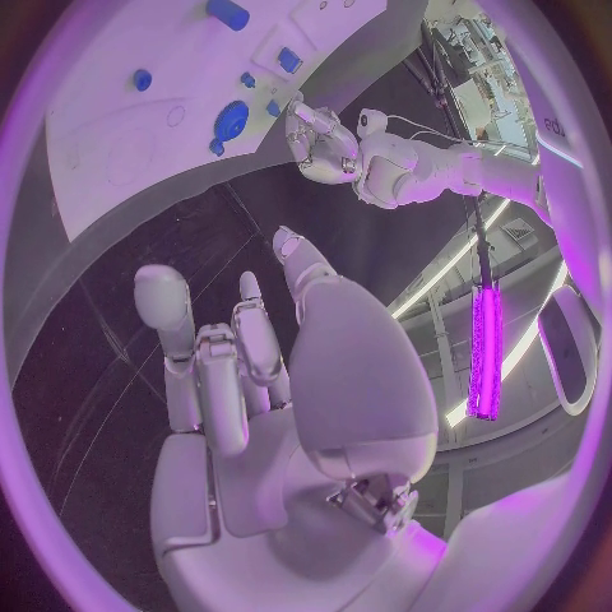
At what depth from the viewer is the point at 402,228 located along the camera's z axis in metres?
1.019

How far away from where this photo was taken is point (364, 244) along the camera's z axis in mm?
1067

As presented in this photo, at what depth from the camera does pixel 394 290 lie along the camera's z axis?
46.63 inches

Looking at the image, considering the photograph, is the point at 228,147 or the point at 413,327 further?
the point at 413,327

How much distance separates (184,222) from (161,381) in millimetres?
582

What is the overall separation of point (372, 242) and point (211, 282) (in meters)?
0.997

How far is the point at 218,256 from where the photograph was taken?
2.640ft

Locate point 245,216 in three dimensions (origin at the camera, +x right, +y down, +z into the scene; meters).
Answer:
(-0.334, -0.437, 0.959)

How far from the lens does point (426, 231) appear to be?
3.363ft

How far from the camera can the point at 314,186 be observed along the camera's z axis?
3.065 feet

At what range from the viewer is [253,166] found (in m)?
0.424

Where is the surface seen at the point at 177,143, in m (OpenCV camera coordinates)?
(-0.160, -0.170, 0.150)

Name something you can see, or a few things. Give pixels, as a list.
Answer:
- board [115, 128]

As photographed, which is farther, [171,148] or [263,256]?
[263,256]

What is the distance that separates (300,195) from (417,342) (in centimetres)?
247.3

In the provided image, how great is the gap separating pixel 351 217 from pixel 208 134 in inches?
38.30

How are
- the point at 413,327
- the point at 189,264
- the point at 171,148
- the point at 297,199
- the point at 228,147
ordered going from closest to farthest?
1. the point at 171,148
2. the point at 228,147
3. the point at 189,264
4. the point at 297,199
5. the point at 413,327

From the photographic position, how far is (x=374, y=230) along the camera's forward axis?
1.030 m
